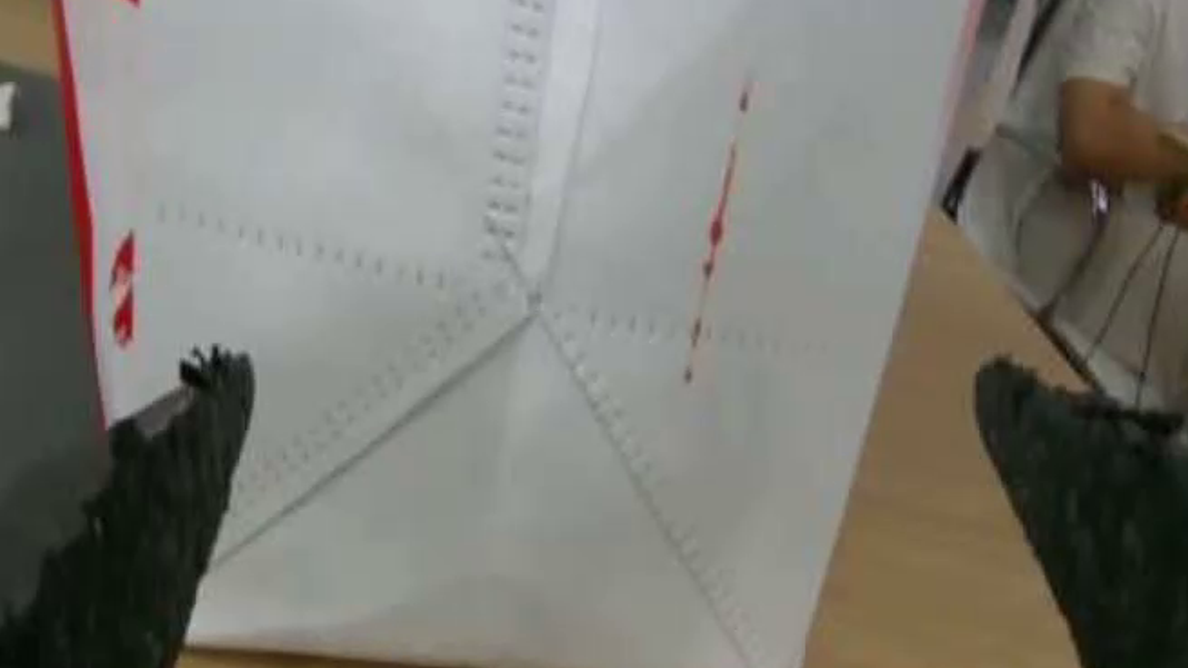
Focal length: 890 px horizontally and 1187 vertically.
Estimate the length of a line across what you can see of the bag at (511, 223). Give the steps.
Actual size ≈ 21.4 cm
Edge pixels: (80, 223), (920, 223)
Apparent size = 920 - 80 = 840 px
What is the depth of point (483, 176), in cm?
21.0
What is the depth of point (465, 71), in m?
0.205
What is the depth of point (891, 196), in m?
0.221
